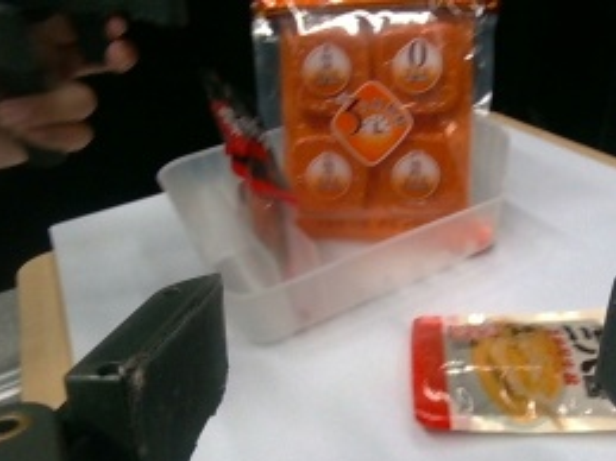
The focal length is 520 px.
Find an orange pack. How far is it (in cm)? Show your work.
Position in the image: (369, 65)
Edges: (277, 120), (472, 120)
Size in the image = 472 - 277 = 195 px
True size ~ 15.3 cm
Distance from the camera = focal length * true size / size in the image = 520 * 15.3 / 195 = 40.8 cm
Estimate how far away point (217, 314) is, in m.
0.09
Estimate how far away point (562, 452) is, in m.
0.26
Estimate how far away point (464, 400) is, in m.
0.28
